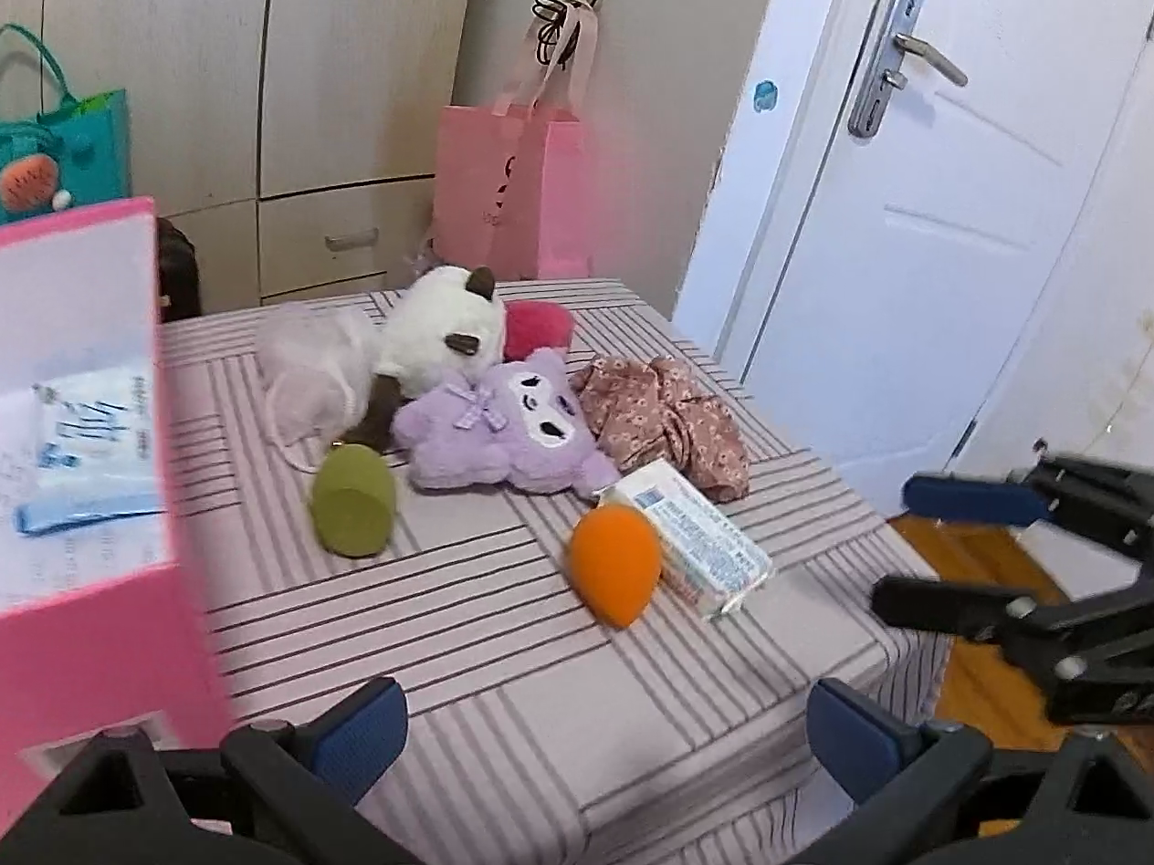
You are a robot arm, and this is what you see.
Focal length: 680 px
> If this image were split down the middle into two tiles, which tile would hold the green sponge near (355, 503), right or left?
Left.
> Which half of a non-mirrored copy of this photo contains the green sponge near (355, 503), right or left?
Left.
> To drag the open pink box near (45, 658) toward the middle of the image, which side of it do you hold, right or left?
Right.
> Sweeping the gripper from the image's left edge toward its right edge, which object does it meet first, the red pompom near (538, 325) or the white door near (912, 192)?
The red pompom.
